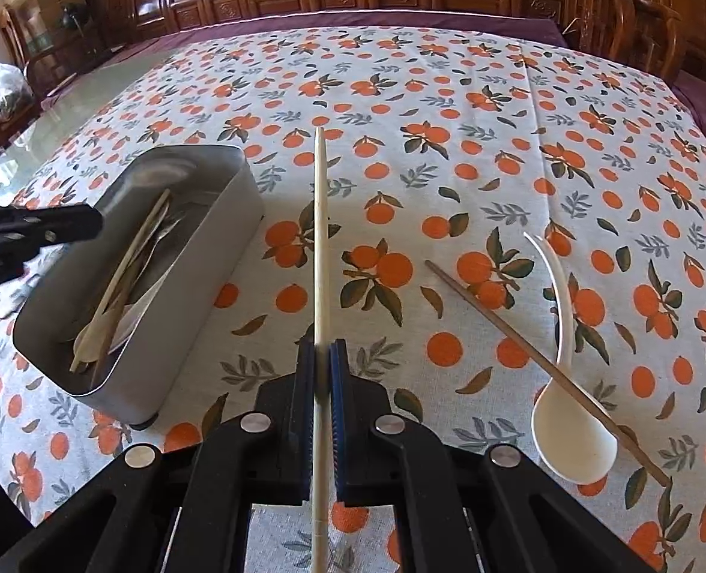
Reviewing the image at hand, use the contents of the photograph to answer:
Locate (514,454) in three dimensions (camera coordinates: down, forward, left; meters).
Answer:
(0.038, 0.071, -0.036)

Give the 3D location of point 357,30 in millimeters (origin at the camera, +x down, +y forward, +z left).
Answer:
(-451, 541, -17)

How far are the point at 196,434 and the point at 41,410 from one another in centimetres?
14.6

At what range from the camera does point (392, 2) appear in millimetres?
966

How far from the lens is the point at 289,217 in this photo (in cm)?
28.1

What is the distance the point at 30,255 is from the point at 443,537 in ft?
0.571

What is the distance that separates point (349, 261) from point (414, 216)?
62 millimetres

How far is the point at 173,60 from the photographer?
59.5 centimetres

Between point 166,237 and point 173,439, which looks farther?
point 166,237

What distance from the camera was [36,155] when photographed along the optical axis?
46.7cm

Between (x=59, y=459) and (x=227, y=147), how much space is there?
26.8cm

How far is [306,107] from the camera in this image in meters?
0.381

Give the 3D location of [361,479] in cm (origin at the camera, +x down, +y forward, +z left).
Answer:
(4.0, 7.0, -0.2)

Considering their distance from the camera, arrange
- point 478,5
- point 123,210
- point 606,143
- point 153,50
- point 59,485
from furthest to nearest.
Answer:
point 153,50 > point 478,5 > point 606,143 > point 123,210 > point 59,485

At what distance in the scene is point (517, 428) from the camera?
17.6cm

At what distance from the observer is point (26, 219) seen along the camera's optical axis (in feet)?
0.429

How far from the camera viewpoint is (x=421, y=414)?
18.8cm

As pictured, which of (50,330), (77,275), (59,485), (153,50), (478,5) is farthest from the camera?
(153,50)

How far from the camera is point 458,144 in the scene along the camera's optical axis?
0.314m

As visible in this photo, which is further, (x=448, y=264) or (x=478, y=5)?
(x=478, y=5)

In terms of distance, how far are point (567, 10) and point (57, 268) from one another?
135.5 cm

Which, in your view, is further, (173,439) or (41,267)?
(41,267)

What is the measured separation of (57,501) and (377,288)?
0.888 feet
